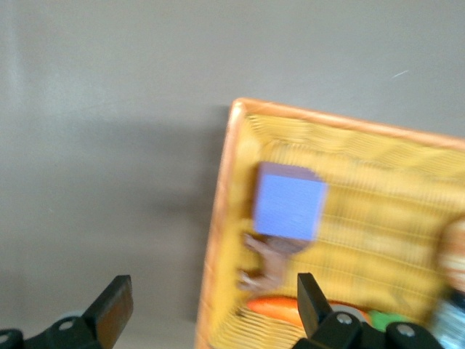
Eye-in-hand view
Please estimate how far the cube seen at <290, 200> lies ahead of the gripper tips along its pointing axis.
10.6cm
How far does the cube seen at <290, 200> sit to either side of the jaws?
6.5cm to the right
